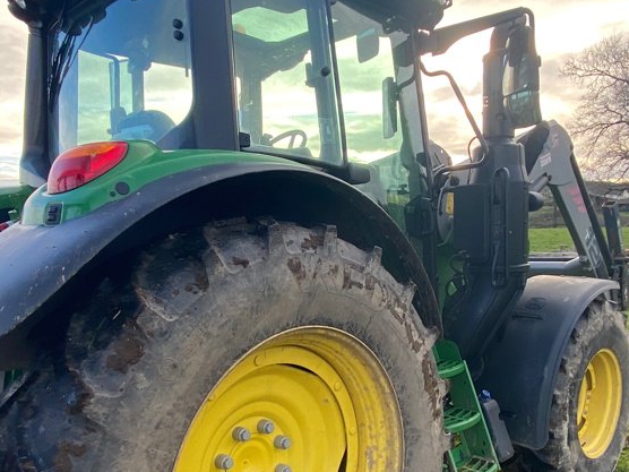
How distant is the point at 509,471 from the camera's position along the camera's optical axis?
3631 mm

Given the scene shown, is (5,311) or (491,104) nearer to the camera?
(5,311)

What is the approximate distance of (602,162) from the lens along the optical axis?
27.3 meters

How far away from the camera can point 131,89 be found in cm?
271

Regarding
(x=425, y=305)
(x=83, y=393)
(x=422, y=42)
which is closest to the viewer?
(x=83, y=393)

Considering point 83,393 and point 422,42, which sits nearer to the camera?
point 83,393

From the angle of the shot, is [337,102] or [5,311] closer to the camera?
[5,311]

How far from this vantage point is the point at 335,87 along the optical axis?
9.32 ft

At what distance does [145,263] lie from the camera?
1823mm

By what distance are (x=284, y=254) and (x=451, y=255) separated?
1.74 metres

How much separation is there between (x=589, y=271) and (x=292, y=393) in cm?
310

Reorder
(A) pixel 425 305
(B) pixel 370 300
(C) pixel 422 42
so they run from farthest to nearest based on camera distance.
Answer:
(C) pixel 422 42 > (A) pixel 425 305 > (B) pixel 370 300

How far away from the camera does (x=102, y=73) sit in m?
2.84

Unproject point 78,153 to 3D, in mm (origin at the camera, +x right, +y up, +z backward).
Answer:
(-692, 237, -1990)

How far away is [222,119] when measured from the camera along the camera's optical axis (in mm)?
2350

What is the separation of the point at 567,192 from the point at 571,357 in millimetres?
1348

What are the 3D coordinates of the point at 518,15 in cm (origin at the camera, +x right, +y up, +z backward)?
(105, 112, -346)

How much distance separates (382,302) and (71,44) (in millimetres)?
1772

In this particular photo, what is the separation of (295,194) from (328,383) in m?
0.68

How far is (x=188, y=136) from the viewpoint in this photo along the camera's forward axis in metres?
2.38

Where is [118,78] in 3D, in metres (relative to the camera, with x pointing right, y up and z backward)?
(-0.79, 0.63, -2.77)

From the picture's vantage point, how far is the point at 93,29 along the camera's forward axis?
2816 mm

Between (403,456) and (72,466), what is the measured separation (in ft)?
4.20
